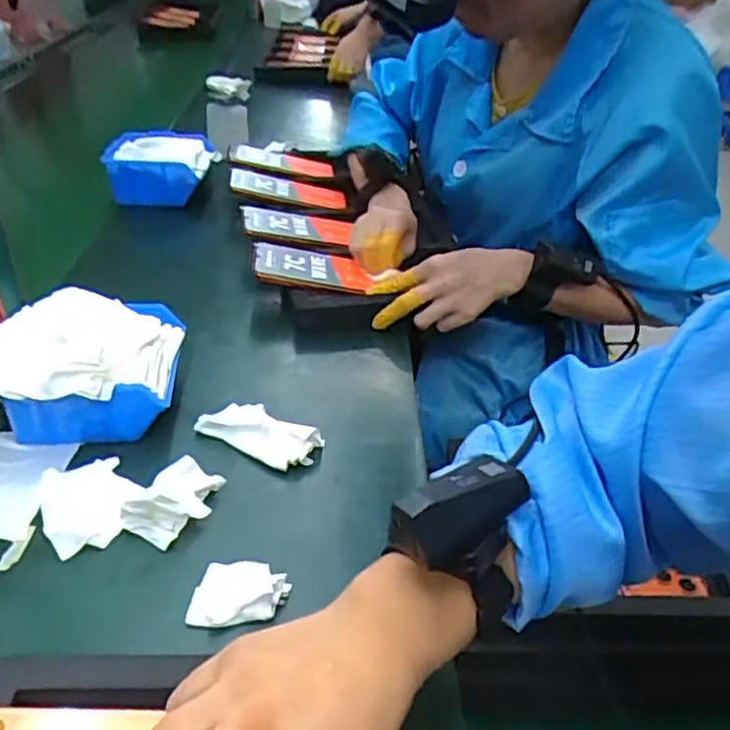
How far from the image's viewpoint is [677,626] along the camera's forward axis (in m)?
0.586

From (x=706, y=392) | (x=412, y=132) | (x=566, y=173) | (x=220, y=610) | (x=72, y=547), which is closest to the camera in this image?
(x=706, y=392)

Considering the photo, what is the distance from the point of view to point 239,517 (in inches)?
19.65

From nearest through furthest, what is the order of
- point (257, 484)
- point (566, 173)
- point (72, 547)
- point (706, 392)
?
point (706, 392) < point (72, 547) < point (257, 484) < point (566, 173)

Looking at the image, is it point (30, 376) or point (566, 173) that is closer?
point (30, 376)

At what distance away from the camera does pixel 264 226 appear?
2.616ft

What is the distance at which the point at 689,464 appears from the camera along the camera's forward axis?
32.2cm

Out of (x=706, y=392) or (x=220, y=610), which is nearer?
(x=706, y=392)

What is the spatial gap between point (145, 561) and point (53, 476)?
108 mm

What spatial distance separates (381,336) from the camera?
0.699 meters

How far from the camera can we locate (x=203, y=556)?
1.554 feet

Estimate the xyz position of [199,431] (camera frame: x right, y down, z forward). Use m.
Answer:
(-0.139, 0.056, 0.562)

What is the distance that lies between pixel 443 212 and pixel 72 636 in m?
0.677

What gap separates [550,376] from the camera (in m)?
0.440

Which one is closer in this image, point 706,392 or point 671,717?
point 706,392

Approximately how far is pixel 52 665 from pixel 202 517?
0.140 m

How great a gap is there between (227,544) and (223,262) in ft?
1.413

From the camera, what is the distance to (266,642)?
324mm

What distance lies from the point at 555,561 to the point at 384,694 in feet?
0.356

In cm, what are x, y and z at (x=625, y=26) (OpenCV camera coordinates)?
(26.2, -34.1, 67.5)

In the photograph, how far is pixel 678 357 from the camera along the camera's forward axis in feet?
1.097

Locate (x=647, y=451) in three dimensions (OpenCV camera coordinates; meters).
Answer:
(0.142, 0.044, 0.338)

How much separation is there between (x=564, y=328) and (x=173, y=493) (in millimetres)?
577
